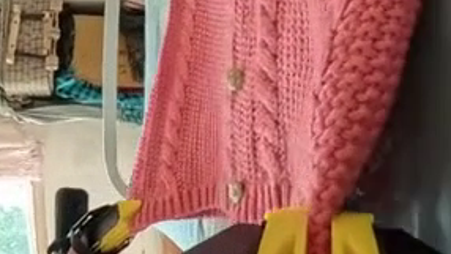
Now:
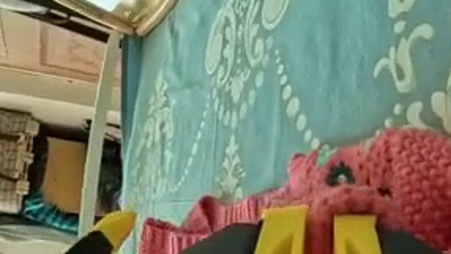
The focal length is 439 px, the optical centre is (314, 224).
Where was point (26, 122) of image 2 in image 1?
[49, 0]
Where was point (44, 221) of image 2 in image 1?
[78, 98]
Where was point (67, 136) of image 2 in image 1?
[90, 12]
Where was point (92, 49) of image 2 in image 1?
out of view
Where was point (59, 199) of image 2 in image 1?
[89, 74]
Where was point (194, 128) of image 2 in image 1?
out of view
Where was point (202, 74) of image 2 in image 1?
out of view
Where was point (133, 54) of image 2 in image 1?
out of view
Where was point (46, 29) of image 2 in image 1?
out of view
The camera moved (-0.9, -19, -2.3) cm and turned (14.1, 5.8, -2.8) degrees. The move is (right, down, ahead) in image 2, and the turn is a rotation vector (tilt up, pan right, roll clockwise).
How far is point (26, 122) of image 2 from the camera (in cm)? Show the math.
Same point in image 1: (49, 0)
Lens distortion: too large to triangulate
Estimated depth ≈ 171.1 cm
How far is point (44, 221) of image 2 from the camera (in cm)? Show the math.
Same point in image 1: (78, 98)
Lens distortion: too large to triangulate
Estimated depth ≈ 191.9 cm
